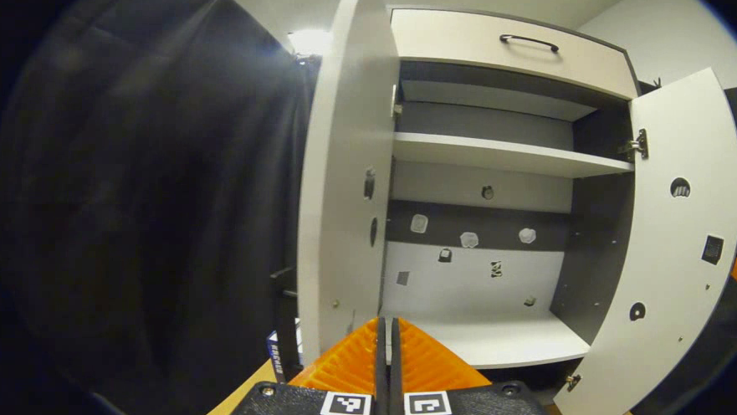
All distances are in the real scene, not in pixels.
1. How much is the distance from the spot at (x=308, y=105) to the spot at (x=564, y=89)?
94.7 centimetres
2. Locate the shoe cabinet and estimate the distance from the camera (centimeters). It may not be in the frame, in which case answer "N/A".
(x=499, y=248), 63.0 centimetres
